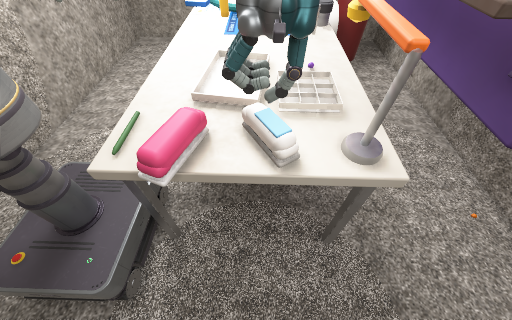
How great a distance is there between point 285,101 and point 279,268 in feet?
2.775

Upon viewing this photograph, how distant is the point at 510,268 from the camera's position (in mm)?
1132

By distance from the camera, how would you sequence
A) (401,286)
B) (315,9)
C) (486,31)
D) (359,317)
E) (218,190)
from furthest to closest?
(218,190), (401,286), (359,317), (486,31), (315,9)

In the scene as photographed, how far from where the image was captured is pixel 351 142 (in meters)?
0.670

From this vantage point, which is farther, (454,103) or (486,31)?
(454,103)

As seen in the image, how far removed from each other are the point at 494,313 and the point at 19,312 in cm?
221.8

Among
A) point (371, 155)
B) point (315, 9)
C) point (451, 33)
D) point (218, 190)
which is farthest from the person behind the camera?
point (218, 190)

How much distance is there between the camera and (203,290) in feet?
3.480

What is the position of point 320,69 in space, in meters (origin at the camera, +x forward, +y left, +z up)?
(1.012, -0.303, 0.426)

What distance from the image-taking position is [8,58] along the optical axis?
143.3cm

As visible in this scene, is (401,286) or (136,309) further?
(401,286)

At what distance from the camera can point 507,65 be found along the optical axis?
2.264 feet

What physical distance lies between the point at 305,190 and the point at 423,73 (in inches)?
66.81

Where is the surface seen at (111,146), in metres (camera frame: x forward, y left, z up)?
(0.692, 0.465, 0.043)

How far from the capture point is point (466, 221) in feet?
4.252

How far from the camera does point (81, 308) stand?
1.012 meters

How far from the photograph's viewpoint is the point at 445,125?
175.5 centimetres

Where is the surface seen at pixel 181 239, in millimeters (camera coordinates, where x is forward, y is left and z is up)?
(1218, 422, -450)

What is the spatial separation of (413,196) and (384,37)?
2231mm

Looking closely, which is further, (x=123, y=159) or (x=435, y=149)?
(x=435, y=149)

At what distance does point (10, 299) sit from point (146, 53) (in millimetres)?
2582

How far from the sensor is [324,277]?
1100 mm

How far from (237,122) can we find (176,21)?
283.5cm
